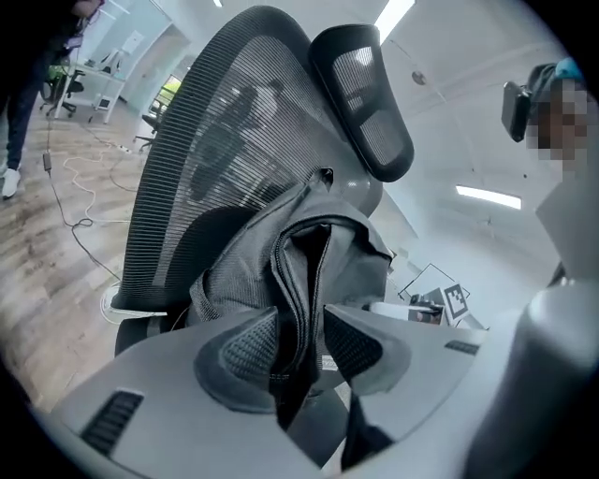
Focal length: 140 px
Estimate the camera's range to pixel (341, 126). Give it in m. 0.230 meters, roughly.
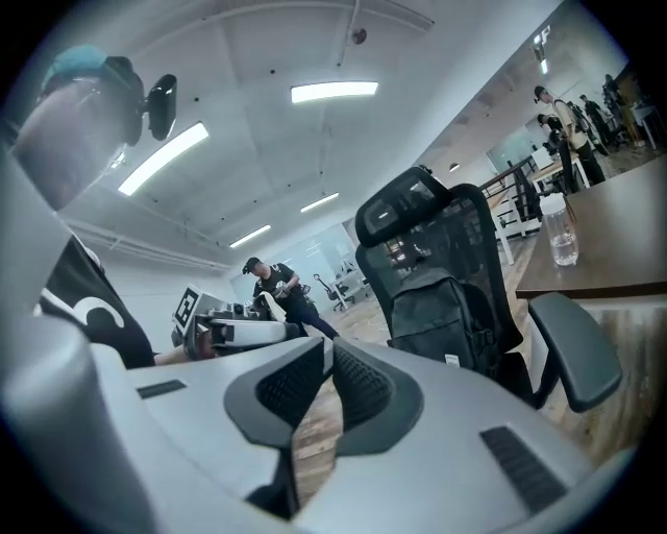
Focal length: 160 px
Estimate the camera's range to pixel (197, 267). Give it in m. 3.567 meters, roughly.
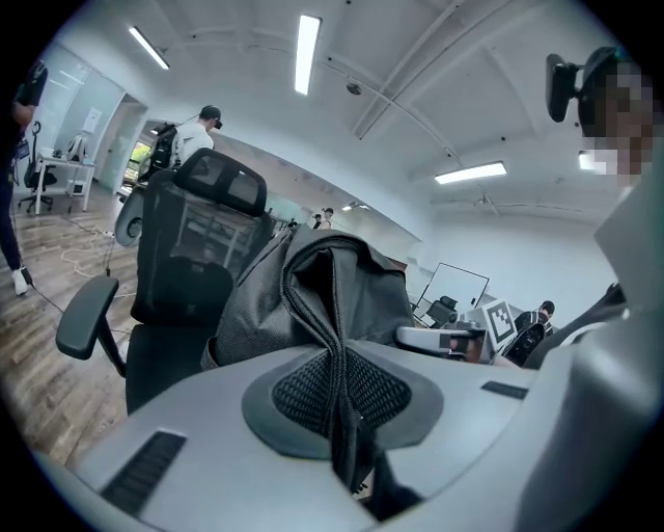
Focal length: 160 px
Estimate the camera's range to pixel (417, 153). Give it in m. 2.430 meters, roughly.
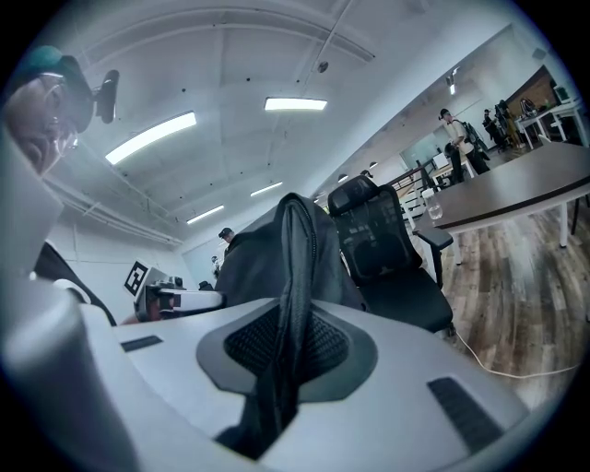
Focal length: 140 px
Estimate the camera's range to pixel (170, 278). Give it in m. 0.205 meters, roughly.
